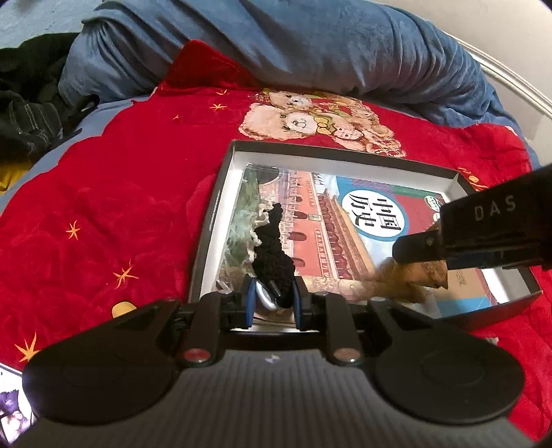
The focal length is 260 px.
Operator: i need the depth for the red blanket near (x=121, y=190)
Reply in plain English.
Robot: Approximately 0.232 m.
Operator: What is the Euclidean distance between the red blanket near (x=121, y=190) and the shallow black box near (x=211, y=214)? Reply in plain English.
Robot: Around 0.118 m, point to point.
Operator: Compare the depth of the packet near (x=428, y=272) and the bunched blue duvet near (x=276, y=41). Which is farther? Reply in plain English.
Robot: The bunched blue duvet is the farther one.
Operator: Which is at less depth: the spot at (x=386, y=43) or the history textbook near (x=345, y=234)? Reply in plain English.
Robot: The history textbook near (x=345, y=234) sits closer.
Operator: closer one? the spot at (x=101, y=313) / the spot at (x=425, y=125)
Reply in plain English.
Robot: The spot at (x=101, y=313), by the look of it.
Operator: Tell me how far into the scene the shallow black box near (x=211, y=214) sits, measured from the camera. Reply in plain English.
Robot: It's about 0.196 m away.
